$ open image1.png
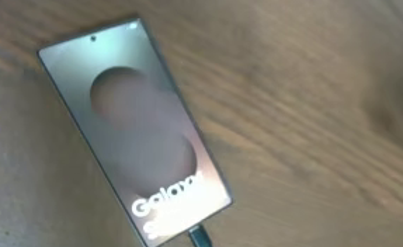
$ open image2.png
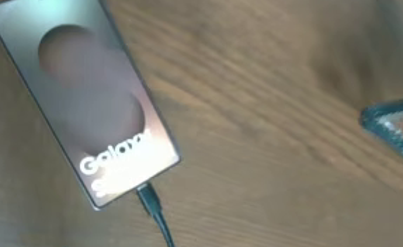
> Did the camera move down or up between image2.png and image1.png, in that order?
Up.
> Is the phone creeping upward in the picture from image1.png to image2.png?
Yes.
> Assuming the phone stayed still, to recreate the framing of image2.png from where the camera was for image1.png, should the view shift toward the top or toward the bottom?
Toward the bottom.
